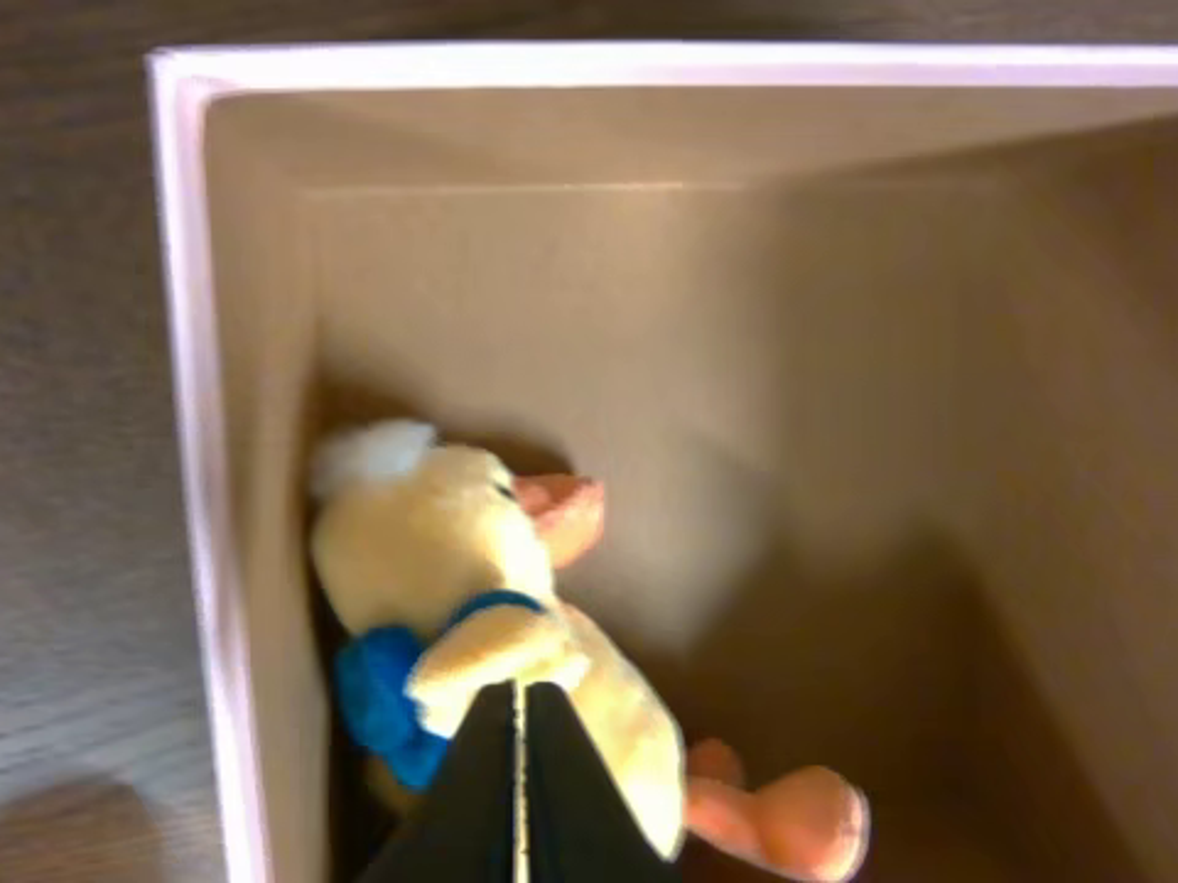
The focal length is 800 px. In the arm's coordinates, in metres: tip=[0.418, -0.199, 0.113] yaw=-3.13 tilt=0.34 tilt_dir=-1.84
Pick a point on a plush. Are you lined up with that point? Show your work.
Plush: at (445, 535)
Where the gripper would land: (491, 565)
Gap right in the picture ≈ -0.009 m
Gap up in the picture ≈ 0.004 m
Picture right, in the arm's axes = (cos(yaw), sin(yaw)) = (cos(-3.13), sin(-3.13)) = (-1.000, -0.012)
Picture up, in the arm's axes = (-sin(yaw), cos(yaw)) = (0.012, -1.000)
Move = gap right × picture right + gap up × picture up = -0.009 × (-1.000, -0.012) + 0.004 × (0.012, -1.000) = (0.009, -0.004) m
New position = tip + move = (0.418, -0.199) + (0.009, -0.004) = (0.427, -0.203) m
Distance to move = √(0.009² + (-0.004)²) = 0.010 m
Lined up (within 0.02 m)? 0.010 < 0.02, so yes
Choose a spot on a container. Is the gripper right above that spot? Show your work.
Container: at (877, 290)
Where the gripper would land: (491, 565)
Gap right in the picture ≈ 0.108 m
Gap up in the picture ≈ 0.060 m
Picture right, in the arm's axes = (cos(yaw), sin(yaw)) = (cos(-3.13), sin(-3.13)) = (-1.000, -0.012)
Picture up, in the arm's axes = (-sin(yaw), cos(yaw)) = (0.012, -1.000)
Move = gap right × picture right + gap up × picture up = 0.108 × (-1.000, -0.012) + 0.060 × (0.012, -1.000) = (-0.107, -0.061) m
New position = tip + move = (0.418, -0.199) + (-0.107, -0.061) = (0.311, -0.260) m
Distance to move = √((-0.107)² + (-0.061)²) = 0.123 m
Lined up (within 0.02 m)? 0.123 ≥ 0.02, so no
